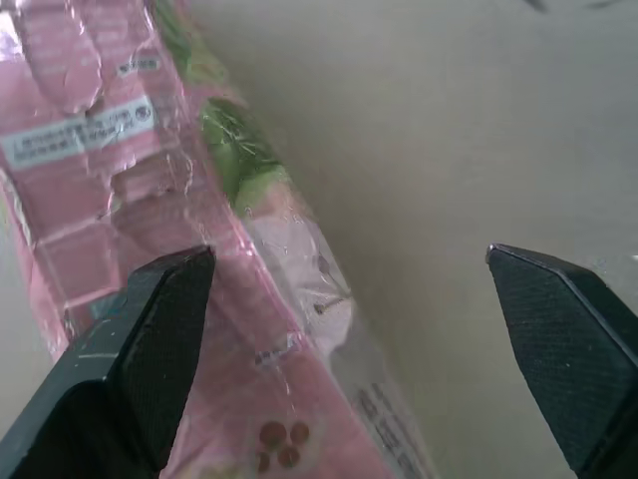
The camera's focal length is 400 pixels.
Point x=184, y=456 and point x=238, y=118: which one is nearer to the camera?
point x=184, y=456
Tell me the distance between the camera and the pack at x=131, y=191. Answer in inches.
3.9
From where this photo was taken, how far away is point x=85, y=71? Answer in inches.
4.1
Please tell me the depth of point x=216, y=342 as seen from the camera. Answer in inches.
3.9
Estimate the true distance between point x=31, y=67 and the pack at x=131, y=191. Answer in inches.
1.8
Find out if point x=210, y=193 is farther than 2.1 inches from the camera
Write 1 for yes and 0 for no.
1
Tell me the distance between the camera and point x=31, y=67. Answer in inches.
4.1
